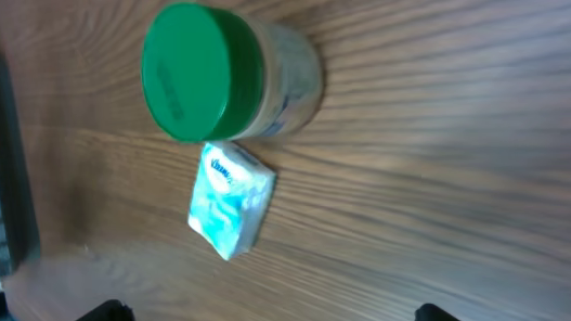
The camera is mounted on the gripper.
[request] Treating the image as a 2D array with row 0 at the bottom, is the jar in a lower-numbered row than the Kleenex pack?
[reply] No.
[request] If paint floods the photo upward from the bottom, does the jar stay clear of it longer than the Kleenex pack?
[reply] Yes.
